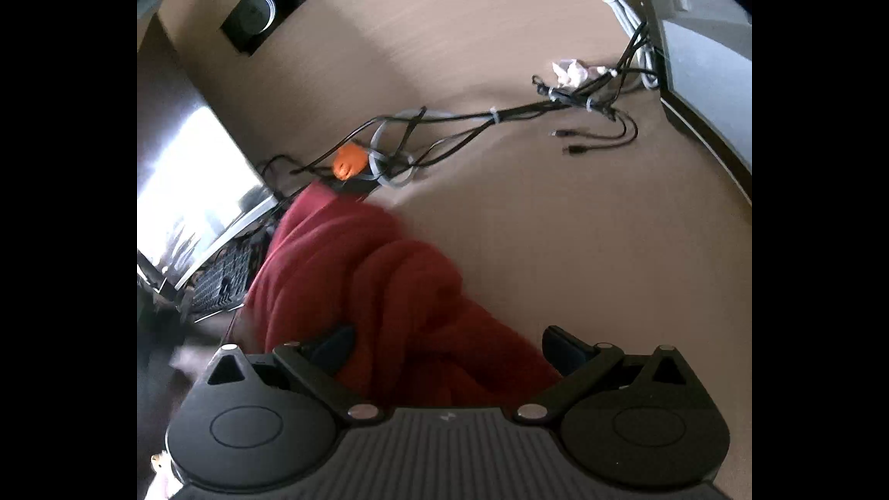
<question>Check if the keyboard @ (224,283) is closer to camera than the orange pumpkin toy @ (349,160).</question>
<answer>no</answer>
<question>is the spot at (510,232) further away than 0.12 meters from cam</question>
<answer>yes</answer>
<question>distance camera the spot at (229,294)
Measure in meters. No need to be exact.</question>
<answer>0.42 meters</answer>
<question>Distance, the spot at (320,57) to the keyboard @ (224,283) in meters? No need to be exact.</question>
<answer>0.46 meters</answer>
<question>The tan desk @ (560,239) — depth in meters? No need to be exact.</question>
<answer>0.22 meters</answer>
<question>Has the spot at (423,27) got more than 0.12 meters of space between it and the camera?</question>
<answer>yes</answer>
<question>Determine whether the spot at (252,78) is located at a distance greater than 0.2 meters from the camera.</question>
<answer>yes</answer>
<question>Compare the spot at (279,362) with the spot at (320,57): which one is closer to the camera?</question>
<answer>the spot at (279,362)</answer>
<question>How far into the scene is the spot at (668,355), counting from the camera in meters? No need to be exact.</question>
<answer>0.07 meters</answer>
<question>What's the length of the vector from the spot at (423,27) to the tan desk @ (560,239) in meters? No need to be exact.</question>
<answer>0.29 meters</answer>
